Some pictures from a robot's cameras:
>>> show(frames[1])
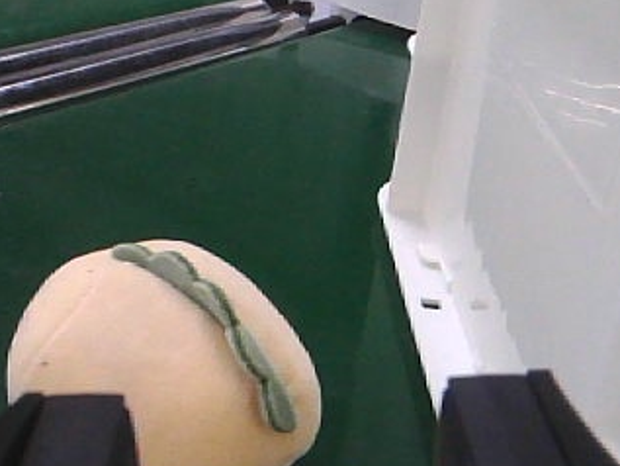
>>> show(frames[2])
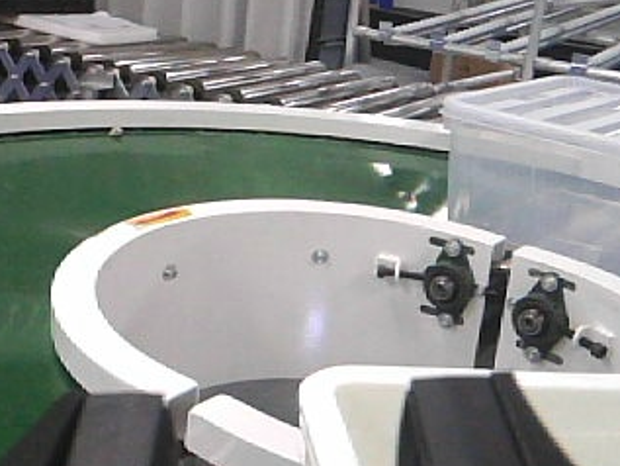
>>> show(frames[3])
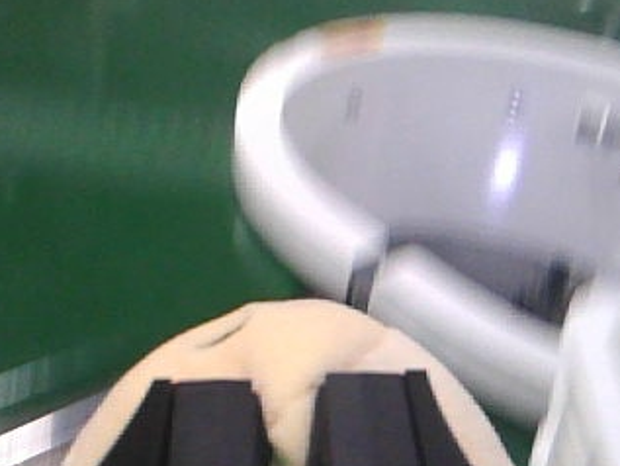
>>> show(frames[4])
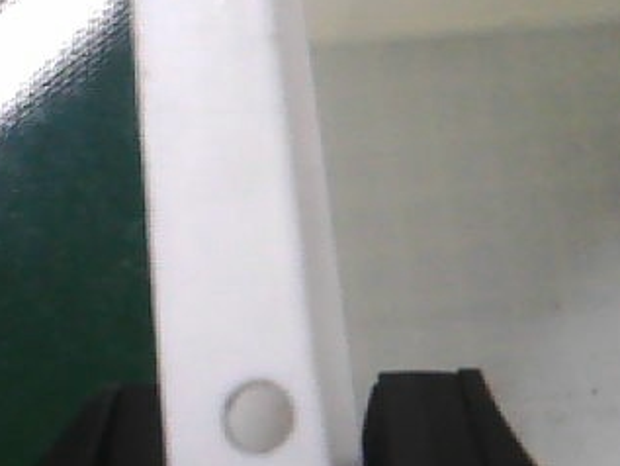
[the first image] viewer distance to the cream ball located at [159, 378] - 281 millimeters
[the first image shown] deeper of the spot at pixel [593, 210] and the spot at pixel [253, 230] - The spot at pixel [253, 230]
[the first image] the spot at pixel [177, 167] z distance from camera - 473 millimeters
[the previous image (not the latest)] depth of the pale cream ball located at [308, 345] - 130 millimeters
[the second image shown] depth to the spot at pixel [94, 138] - 1570 millimeters
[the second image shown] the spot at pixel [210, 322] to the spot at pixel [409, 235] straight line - 264 millimeters
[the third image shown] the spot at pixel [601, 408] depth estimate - 301 millimeters
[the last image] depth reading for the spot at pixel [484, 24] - 316 millimeters
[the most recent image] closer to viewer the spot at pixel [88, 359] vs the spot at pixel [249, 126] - The spot at pixel [249, 126]
